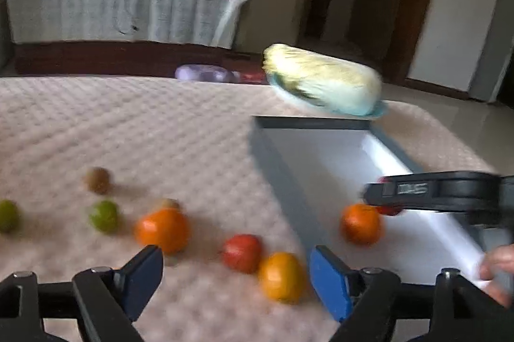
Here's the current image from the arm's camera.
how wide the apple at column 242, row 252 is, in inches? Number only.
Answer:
1.2
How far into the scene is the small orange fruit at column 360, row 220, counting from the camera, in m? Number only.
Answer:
0.293
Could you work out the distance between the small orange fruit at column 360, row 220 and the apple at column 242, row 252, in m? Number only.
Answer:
0.112
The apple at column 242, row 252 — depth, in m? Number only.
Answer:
0.254
